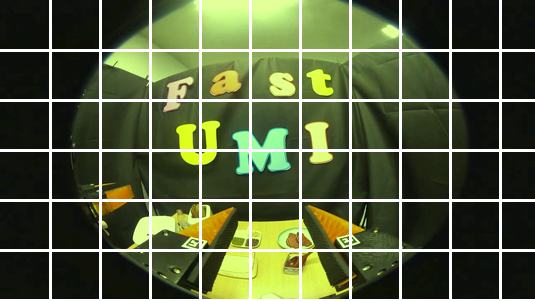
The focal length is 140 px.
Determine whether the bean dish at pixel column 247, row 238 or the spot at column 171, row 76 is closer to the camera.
It looks like the bean dish at pixel column 247, row 238 is nearer.
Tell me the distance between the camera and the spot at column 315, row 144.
About 835 mm.
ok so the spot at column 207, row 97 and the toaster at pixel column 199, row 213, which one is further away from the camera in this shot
The spot at column 207, row 97.
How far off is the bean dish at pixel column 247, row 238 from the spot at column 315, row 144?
It comes to 755 mm.
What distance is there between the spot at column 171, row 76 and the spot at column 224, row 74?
Best guess: 578 mm.
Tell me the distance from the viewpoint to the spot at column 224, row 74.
Estimated at 799 mm.
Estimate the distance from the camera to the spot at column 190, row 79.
Roughly 784 mm.
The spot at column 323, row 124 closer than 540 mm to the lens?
no
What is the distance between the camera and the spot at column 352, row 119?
I'd estimate 826 mm.
